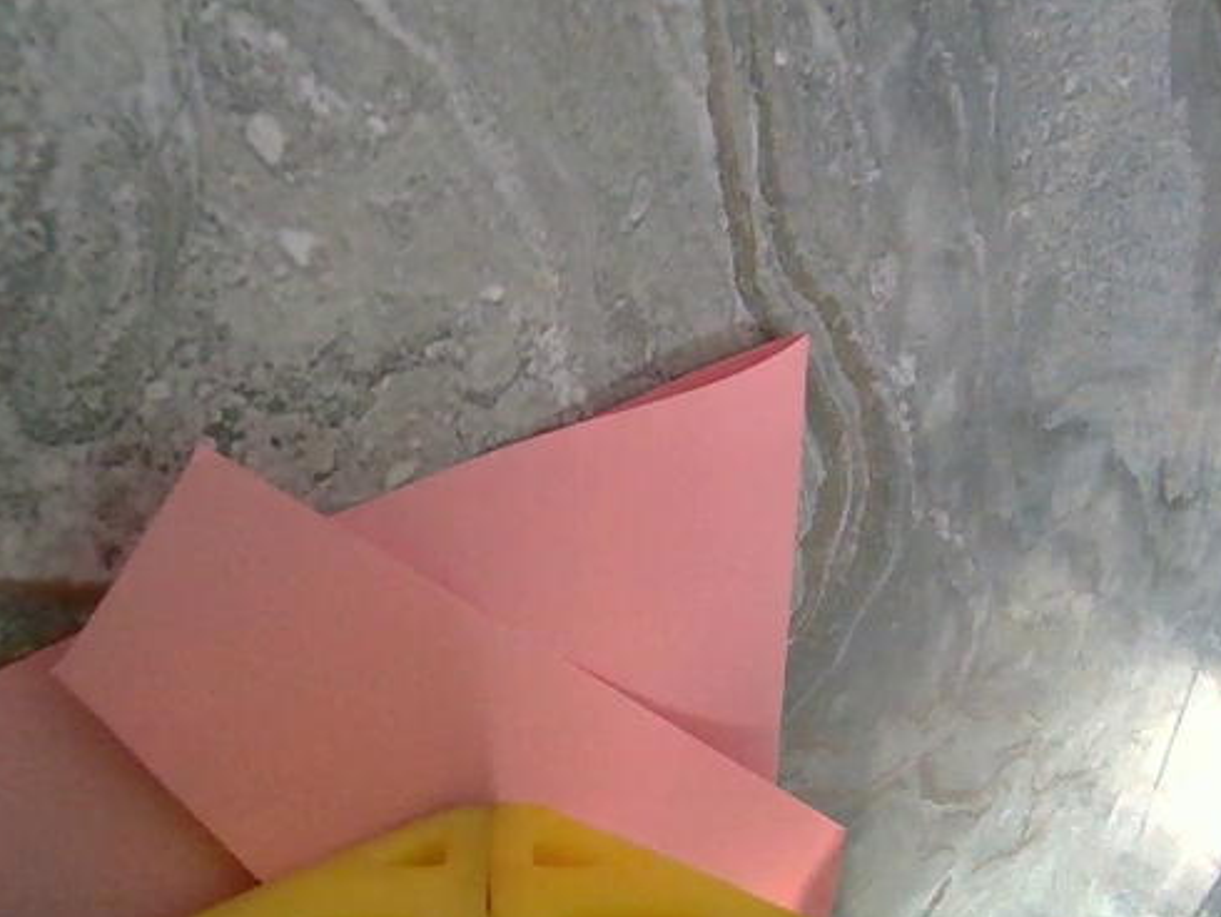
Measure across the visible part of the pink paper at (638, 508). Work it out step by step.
Actual size ≈ 3.3 cm
Opposite edges: (554, 650), (725, 363)
Size in the image = sqrt((725 - 554)^2 + (650 - 363)^2) = 334 px
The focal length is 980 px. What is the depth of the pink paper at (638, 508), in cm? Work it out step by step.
Distance = focal length * actual size / size in the image = 980 * 3.3 / 334 = 9.7 cm
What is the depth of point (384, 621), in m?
0.077
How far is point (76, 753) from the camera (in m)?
0.063
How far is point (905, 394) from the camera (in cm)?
12.6
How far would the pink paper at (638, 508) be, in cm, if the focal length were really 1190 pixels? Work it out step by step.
Distance = focal length * actual size / size in the image = 1190 * 3.3 / 334 = 11.8 cm
